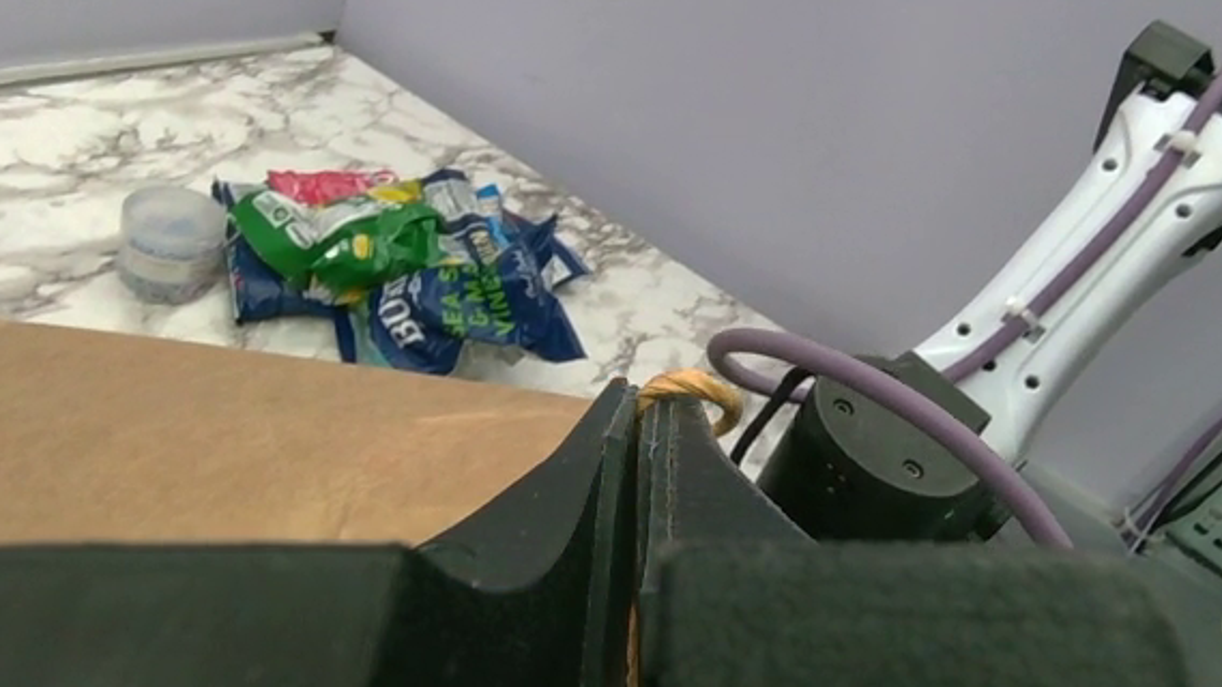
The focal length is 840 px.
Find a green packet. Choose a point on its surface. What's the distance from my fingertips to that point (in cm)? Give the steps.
Where the fingertips would meet: pixel (645, 397), depth ≈ 14.9 cm
Green packet: pixel (338, 250), depth ≈ 55.9 cm
Forward = object depth - fingertip depth = 55.9 - 14.9 = 41.0 cm
Right of the fingertips ≈ -22.5 cm
Down from the fingertips ≈ -4.7 cm
Straight-line distance = √(forward² + right² + down²) = √(41.0² + (-22.5)² + (-4.7)²) = 47.0 cm
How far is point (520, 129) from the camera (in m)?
0.951
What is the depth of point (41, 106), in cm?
64.5
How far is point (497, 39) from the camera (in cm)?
92.3
